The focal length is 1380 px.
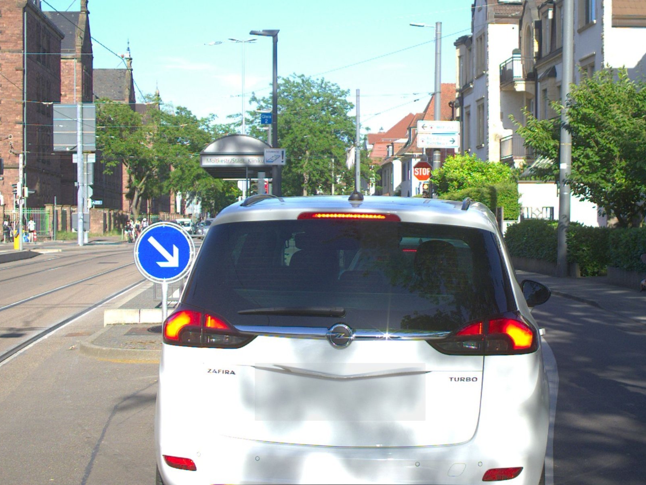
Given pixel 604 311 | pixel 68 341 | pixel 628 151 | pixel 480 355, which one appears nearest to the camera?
pixel 480 355

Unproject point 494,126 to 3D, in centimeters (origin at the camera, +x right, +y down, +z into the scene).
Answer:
(859, -578, 6913)

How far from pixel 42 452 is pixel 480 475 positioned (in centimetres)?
415

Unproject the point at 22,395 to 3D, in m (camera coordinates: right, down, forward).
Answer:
(-2.58, 1.31, 11.90)

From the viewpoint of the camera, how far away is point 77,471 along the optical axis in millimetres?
8499

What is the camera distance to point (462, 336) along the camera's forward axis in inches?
230

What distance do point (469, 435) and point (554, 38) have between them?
2293 inches

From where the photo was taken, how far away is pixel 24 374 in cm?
1348

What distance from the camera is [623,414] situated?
11.3 metres

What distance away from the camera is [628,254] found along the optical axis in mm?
30160

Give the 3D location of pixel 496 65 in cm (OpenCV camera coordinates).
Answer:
(856, -869, 6832)

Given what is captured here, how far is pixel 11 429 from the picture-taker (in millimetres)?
10112

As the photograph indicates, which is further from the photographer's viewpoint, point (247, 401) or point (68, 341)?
point (68, 341)

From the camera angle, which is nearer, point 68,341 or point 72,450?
point 72,450

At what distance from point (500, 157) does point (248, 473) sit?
203 ft

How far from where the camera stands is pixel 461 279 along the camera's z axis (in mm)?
5682

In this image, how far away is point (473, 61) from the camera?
249ft

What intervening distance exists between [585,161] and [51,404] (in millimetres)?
26530

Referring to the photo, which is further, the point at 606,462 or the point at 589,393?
the point at 589,393

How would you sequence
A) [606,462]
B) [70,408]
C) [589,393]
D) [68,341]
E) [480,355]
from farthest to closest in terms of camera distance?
[68,341] → [589,393] → [70,408] → [606,462] → [480,355]

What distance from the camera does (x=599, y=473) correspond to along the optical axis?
28.7 feet

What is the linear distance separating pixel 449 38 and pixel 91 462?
5199 cm

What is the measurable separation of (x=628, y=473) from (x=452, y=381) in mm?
3360
